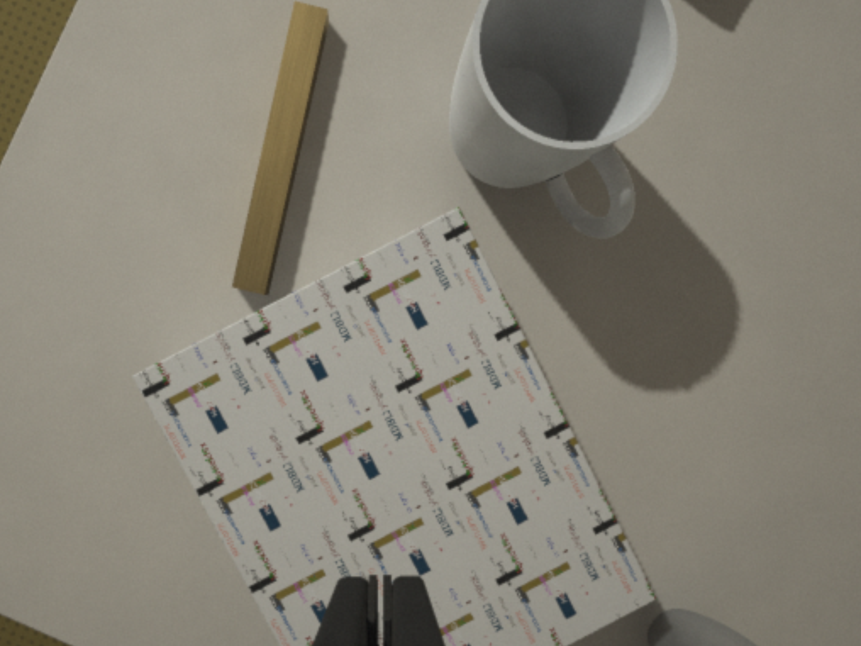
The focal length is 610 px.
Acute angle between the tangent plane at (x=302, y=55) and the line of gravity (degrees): 90
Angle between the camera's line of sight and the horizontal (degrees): 84
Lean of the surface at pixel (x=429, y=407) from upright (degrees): 90
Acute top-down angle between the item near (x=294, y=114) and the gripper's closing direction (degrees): 76
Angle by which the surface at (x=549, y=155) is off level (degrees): 90
